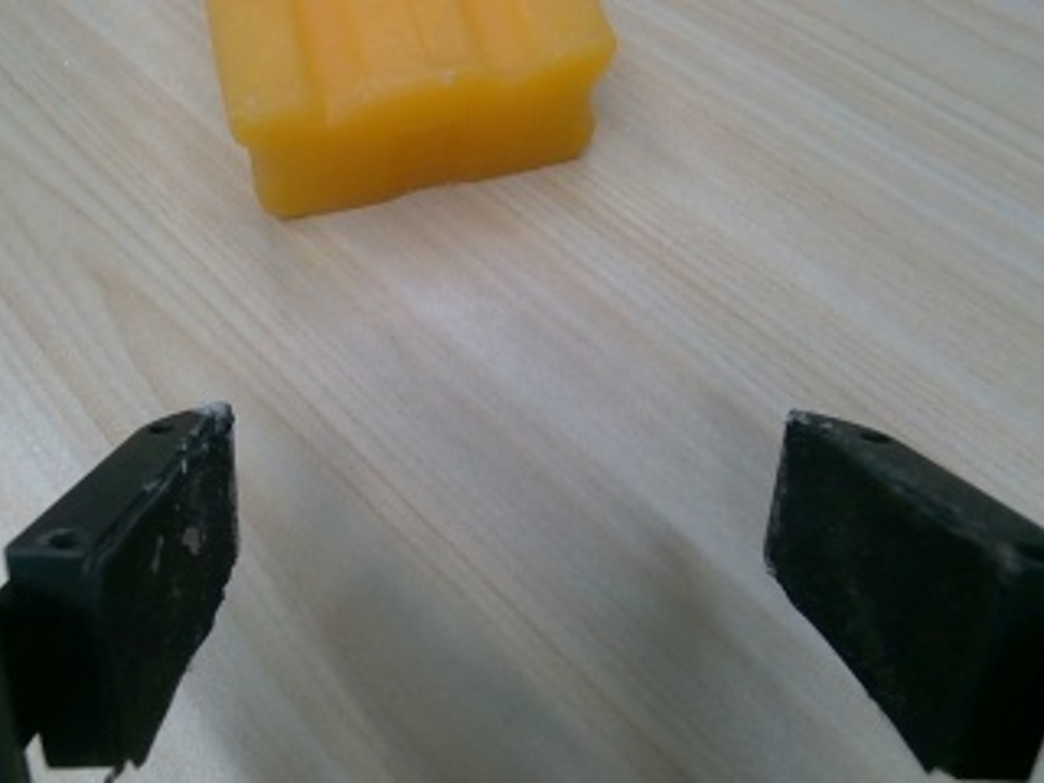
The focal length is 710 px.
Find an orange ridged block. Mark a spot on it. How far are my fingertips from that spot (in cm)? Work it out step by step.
Where the fingertips would meet: at (488, 432), depth ≈ 11.2 cm
Orange ridged block: at (393, 96), depth ≈ 12.9 cm
Forward = object depth − fingertip depth = 12.9 − 11.2 = 1.7 cm
Right of the fingertips ≈ -1.6 cm
Down from the fingertips ≈ -6.0 cm
Total distance = √(forward² + right² + down²) = √(1.7² + (-1.6)² + (-6.0)²) = 6.4 cm
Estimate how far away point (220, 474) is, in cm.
8.6
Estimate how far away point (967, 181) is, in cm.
15.3
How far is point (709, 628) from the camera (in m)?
0.120
